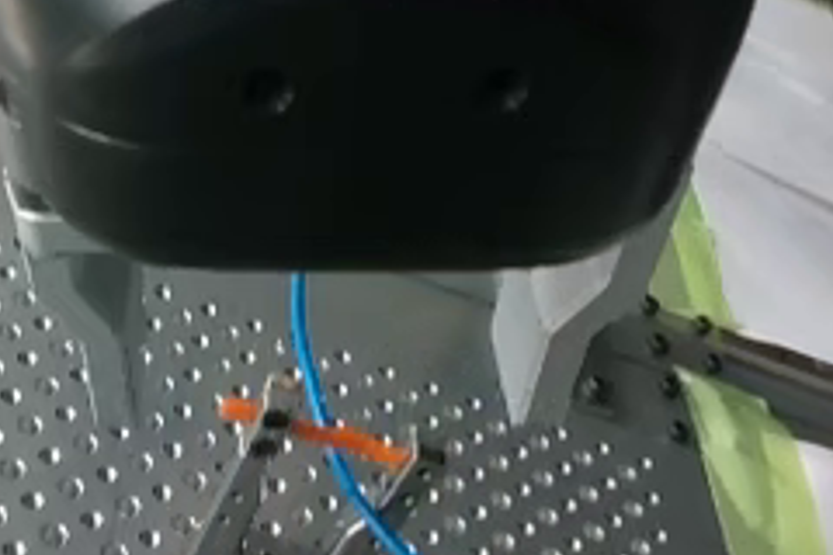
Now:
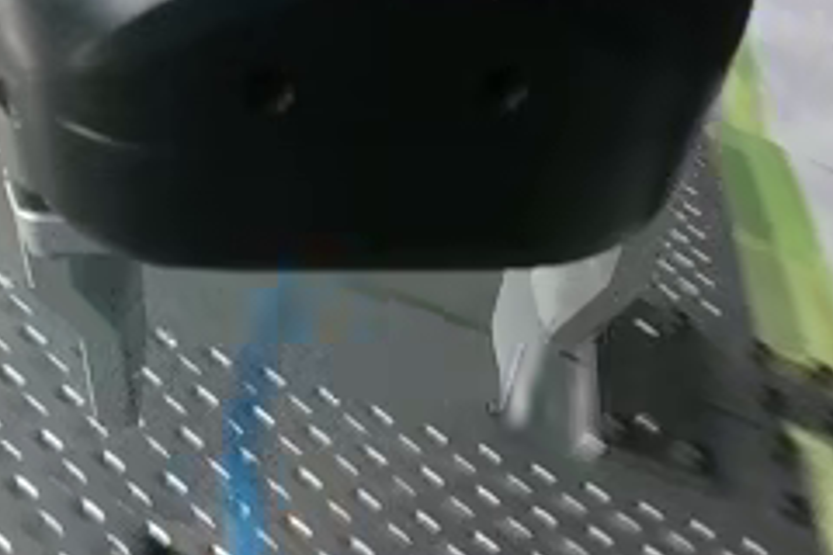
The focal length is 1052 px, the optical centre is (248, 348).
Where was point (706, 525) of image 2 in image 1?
[610, 446]
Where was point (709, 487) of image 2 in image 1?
[612, 417]
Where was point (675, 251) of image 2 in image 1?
hidden
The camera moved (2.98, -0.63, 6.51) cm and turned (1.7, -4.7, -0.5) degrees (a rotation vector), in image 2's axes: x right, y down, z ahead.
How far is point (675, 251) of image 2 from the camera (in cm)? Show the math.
In image 1: hidden, so can't triangulate
Depth: about 49.9 cm
